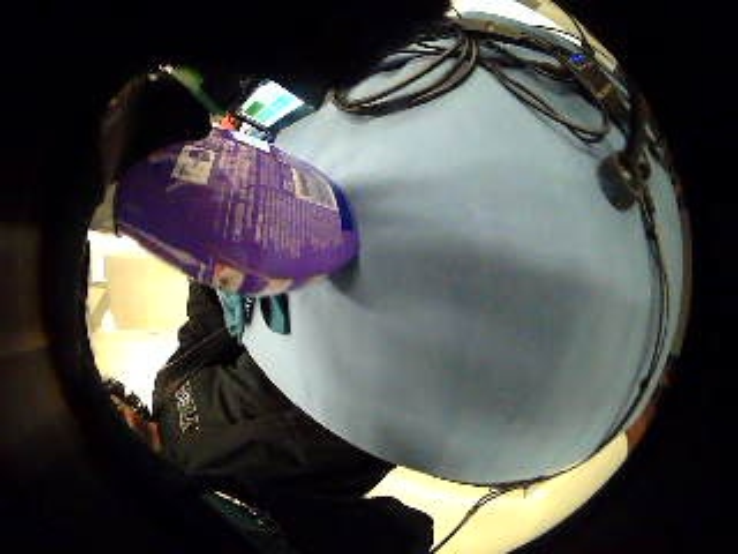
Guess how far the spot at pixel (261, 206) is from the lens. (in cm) 6.8 centimetres
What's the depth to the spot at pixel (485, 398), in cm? 8.0 centimetres
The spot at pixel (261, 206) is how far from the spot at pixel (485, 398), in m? 0.165 metres
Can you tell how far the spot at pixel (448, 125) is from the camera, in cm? 9.2 centimetres
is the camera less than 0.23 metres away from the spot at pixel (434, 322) yes
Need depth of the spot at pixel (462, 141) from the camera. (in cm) 8.9 centimetres
